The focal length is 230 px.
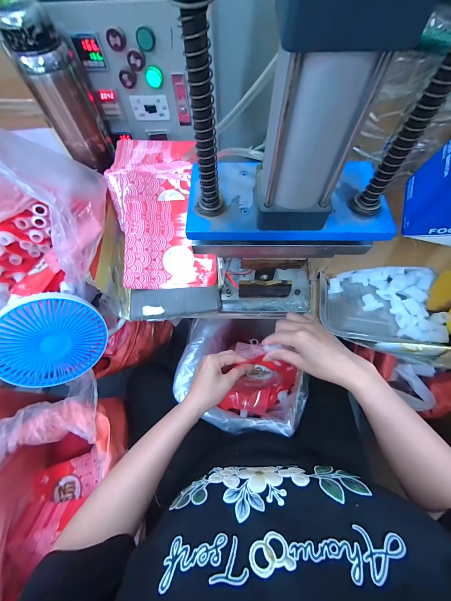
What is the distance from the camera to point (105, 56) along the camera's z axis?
414mm

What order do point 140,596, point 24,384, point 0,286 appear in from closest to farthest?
1. point 140,596
2. point 24,384
3. point 0,286

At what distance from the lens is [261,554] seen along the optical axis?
7.29 inches

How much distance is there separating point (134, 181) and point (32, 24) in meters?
0.228

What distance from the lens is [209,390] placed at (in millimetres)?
365

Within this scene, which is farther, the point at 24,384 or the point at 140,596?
the point at 24,384

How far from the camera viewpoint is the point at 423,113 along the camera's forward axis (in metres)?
0.186

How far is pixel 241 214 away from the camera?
273 mm

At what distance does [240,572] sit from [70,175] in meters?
0.586

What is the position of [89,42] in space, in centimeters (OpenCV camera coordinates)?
(-23.4, -44.6, 40.2)

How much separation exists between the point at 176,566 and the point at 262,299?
15.11 inches

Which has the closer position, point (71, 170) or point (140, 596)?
point (140, 596)

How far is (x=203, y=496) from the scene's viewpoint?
8.93 inches

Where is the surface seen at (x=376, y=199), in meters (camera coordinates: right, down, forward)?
(0.168, -0.113, 0.259)

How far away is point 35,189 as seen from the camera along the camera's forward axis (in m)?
0.322

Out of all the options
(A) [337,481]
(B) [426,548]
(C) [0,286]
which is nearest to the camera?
(B) [426,548]

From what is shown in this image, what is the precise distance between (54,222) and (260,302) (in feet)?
1.206

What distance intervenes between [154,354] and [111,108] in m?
0.637

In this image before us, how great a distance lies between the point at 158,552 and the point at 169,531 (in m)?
0.015

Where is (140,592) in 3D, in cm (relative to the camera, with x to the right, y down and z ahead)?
(-6.1, 21.0, 16.8)

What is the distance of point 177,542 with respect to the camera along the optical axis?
193 mm

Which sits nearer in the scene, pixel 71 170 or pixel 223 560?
pixel 223 560

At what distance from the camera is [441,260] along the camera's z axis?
14.40 inches
